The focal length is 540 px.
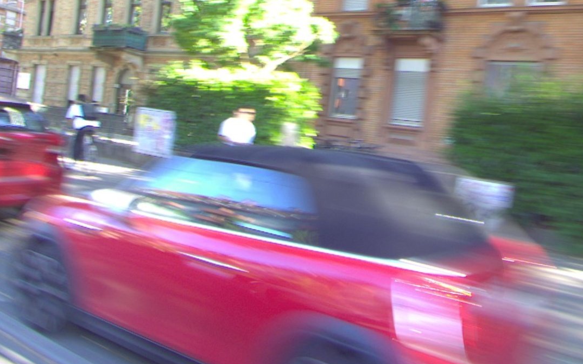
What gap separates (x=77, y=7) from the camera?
2959 cm

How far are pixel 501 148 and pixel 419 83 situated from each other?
8.59m

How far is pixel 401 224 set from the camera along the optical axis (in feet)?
8.52

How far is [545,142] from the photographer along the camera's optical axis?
824 cm

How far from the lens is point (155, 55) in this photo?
24809 mm

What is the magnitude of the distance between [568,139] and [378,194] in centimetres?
670

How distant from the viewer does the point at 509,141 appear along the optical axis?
8.78 metres

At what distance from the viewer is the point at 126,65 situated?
86.4 ft

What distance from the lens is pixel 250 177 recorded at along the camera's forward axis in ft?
10.0

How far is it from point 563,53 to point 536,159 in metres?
7.30

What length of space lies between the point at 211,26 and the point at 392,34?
22.2 ft

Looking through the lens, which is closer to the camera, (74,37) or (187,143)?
(187,143)

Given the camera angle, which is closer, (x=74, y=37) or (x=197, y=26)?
(x=197, y=26)

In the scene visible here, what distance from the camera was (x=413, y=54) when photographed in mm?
16841

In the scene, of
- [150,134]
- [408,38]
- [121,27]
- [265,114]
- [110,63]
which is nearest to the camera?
[265,114]

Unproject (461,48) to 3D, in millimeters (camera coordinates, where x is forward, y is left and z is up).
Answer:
(15787, -5234, 3976)

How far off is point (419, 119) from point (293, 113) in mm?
6320

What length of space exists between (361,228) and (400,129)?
15.0m

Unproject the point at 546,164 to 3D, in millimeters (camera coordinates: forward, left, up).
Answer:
(8355, -4204, 264)

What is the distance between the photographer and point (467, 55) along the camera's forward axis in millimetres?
15684

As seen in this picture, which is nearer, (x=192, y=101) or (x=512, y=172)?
(x=512, y=172)

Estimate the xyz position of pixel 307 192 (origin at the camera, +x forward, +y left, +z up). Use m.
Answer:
(2.86, -0.09, -0.05)

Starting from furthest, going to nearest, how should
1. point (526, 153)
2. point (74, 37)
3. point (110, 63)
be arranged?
1. point (74, 37)
2. point (110, 63)
3. point (526, 153)
